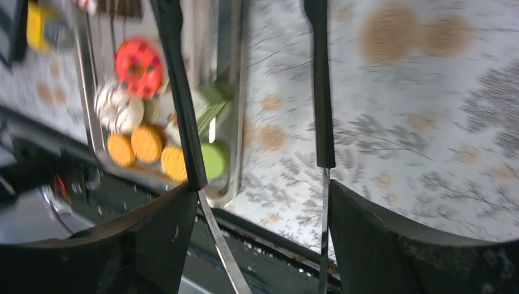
For the white donut at (119, 110), the width is 6.4 cm.
Of the white donut at (119, 110) and the steel tray, the one with the larger depth is the white donut.
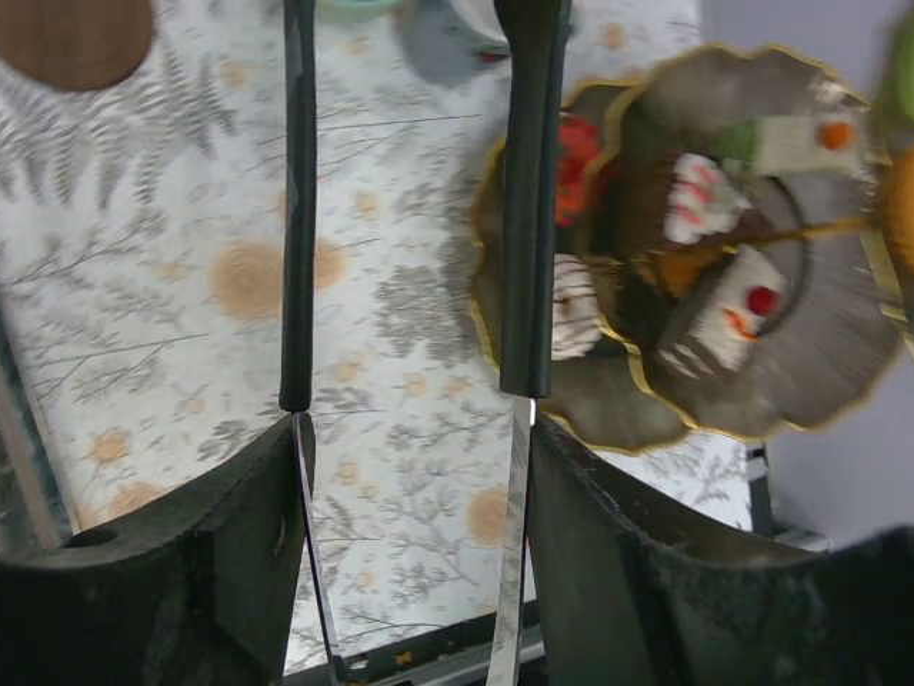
For the small toy cake slice at (714, 325), the width is 3.4 cm.
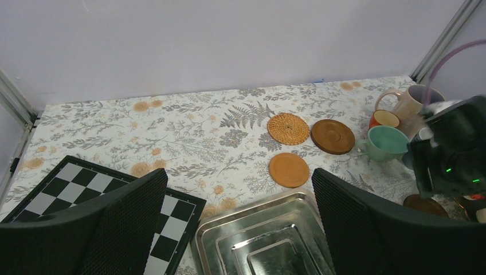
For the woven coaster at (287, 128), the width is 10.6 cm.
